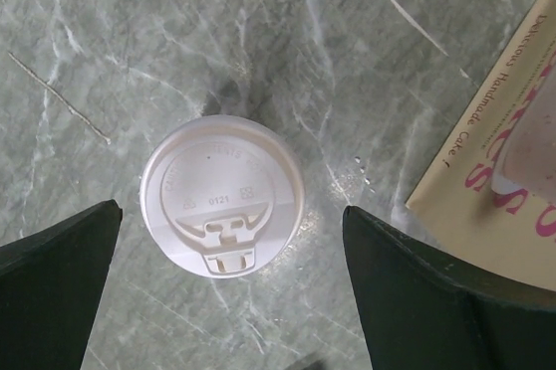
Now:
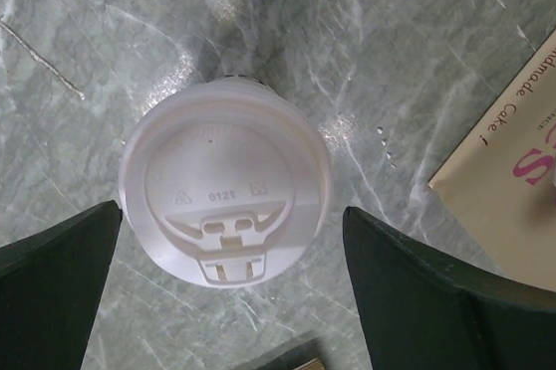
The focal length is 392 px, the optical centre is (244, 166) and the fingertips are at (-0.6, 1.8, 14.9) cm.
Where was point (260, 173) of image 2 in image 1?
[248, 181]
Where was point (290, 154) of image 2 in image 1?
[270, 164]
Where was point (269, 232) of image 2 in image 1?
[257, 229]
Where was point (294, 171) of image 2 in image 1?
[274, 178]
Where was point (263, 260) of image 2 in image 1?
[253, 253]
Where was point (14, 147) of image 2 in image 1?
[51, 186]
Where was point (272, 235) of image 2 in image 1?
[259, 231]
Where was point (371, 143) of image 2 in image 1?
[351, 171]
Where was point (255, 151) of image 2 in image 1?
[243, 164]
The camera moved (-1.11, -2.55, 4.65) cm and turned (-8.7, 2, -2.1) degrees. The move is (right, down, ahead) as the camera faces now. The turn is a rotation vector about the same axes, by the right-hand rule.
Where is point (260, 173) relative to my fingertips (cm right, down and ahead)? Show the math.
Same point in image 1: (248, 181)
Lens distortion: small
Without the rotation = (248, 181) rotated by (8.7, -2, 2.1) degrees = (235, 121)
Parallax in y = 121 - 173 = -52 px
Pixels from centre = 121 - 166 = -45 px
Depth = (focal length × move down - pixels from centre × move ahead) / parallax = (392 × (-2.55) - (-45) × 4.65) / (-52) = (-999.6 - (-209.25)) / (-52) = -790.35 / (-52) = 15.2 cm
Right of the camera = (x - centre x) × depth / focal length = (260 - 244) × 15.2 / 392 = 0.6 cm
Down from the camera = (y - centre y) × depth / focal length = (173 - 166) × 15.2 / 392 = 0.3 cm
From the fingertips = (right, down, depth) - fingertips = (0.6, 0.3, 15.2) - (-0.6, 1.8, 14.9) = (1.2, -1.5, 0.3) cm
If I closed now, would that point be between the fingertips? maybe
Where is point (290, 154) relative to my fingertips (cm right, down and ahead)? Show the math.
Same point in image 1: (270, 164)
Lens distortion: small
Without the rotation = (270, 164) rotated by (8.7, -2, 2.1) degrees = (258, 105)
Parallax in y = 105 - 154 = -49 px
Pixels from centre = 105 - 166 = -61 px
Depth = (focal length × move down - pixels from centre × move ahead) / parallax = (392 × (-2.55) - (-61) × 4.65) / (-49) = (-999.6 - (-283.65)) / (-49) = -715.95 / (-49) = 14.6 cm
Right of the camera = (x - centre x) × depth / focal length = (290 - 244) × 14.6 / 392 = 1.7 cm
Down from the camera = (y - centre y) × depth / focal length = (154 - 166) × 14.6 / 392 = -0.4 cm
From the fingertips = (right, down, depth) - fingertips = (1.7, -0.4, 14.6) - (-0.6, 1.8, 14.9) = (2.3, -2.2, -0.3) cm
If I closed now, would that point be between the fingertips? no
